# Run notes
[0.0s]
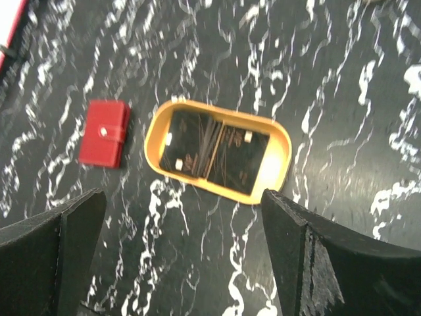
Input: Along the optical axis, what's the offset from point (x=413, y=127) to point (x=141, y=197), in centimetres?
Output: approximately 9.4 cm
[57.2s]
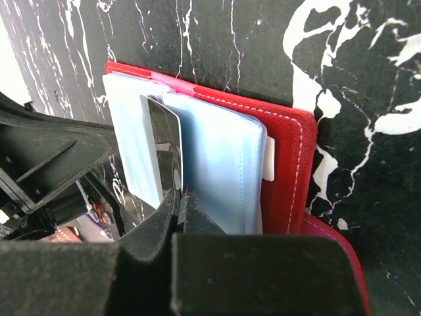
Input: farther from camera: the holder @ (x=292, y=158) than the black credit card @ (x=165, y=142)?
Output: no
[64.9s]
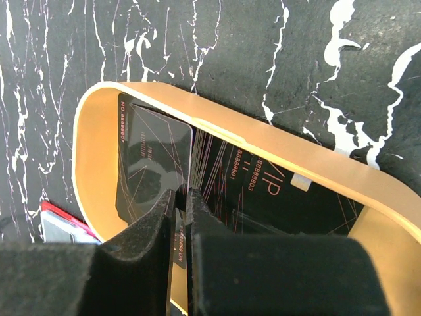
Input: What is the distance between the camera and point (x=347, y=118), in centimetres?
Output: approximately 12.5 cm
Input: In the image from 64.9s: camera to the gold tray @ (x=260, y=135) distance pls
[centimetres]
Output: approximately 11.6 cm
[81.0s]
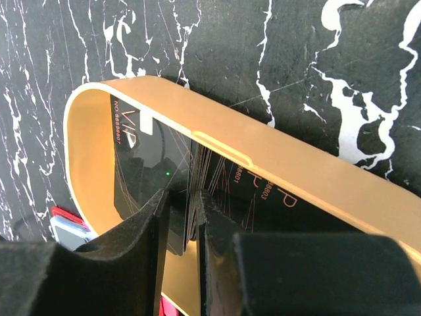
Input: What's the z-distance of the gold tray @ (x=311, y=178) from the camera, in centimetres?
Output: approximately 9.6 cm
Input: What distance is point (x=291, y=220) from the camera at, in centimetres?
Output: approximately 13.5 cm
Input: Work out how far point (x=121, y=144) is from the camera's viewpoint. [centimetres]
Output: approximately 16.2 cm
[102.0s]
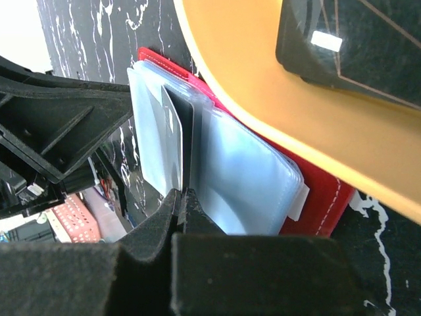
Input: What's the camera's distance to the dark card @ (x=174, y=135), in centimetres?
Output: approximately 15.3 cm
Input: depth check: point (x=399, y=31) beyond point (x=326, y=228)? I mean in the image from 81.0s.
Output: no
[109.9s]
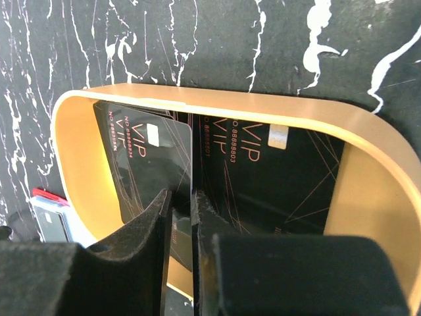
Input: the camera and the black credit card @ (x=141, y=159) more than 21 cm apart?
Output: no
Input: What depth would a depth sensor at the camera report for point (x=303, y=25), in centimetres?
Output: approximately 11.6 cm
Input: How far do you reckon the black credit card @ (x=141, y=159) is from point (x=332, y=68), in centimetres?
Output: approximately 10.8 cm
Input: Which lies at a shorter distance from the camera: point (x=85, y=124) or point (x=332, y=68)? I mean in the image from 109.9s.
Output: point (x=332, y=68)
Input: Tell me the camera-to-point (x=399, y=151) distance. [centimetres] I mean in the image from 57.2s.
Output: approximately 8.0 cm
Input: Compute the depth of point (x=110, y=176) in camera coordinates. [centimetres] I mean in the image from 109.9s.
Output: approximately 19.7 cm
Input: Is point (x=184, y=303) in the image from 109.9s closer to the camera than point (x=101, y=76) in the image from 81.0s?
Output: no
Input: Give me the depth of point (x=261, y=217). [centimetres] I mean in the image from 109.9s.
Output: approximately 15.0 cm
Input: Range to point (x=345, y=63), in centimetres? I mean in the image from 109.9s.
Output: approximately 11.2 cm
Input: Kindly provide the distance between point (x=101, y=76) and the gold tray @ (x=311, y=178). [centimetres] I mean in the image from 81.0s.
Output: approximately 15.4 cm
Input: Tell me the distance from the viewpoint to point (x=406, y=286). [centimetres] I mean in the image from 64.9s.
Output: approximately 11.4 cm
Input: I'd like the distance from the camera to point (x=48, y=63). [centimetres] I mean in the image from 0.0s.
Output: approximately 53.9 cm
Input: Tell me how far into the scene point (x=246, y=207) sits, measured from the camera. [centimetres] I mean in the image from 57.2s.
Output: approximately 11.7 cm
